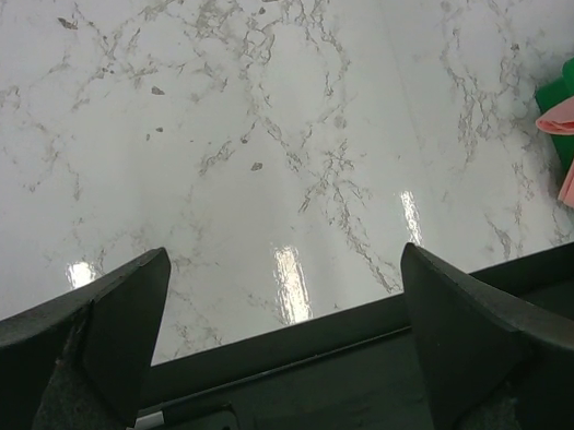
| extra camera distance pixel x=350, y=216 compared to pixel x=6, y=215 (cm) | 8.0 |
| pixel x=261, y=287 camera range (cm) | 36.0 |
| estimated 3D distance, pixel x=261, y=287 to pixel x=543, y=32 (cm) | 44.8 |
